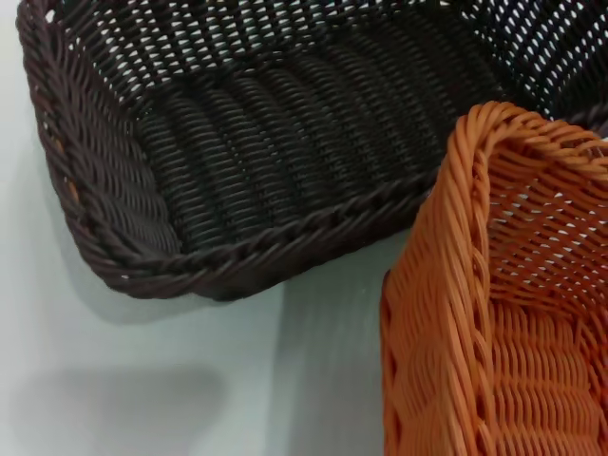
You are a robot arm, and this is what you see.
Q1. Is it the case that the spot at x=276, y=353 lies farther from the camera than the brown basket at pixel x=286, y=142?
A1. Nope.

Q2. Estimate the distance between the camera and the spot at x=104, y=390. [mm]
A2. 426 mm.

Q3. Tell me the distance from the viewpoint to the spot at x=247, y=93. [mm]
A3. 544 mm.

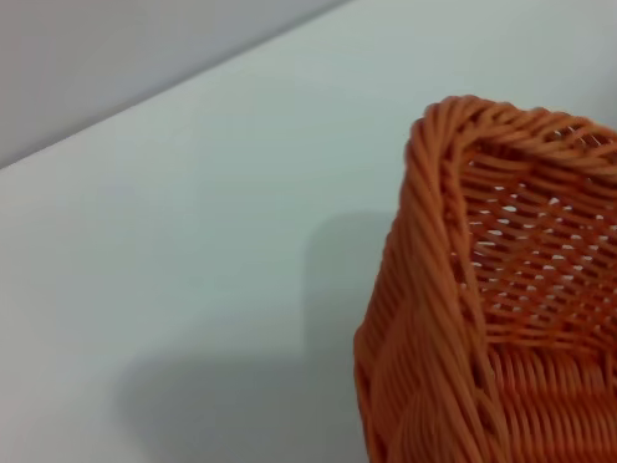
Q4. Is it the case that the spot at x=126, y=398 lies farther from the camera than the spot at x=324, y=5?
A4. Nope.

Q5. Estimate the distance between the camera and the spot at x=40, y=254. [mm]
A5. 378 mm.

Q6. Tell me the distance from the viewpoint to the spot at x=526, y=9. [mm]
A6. 463 mm.

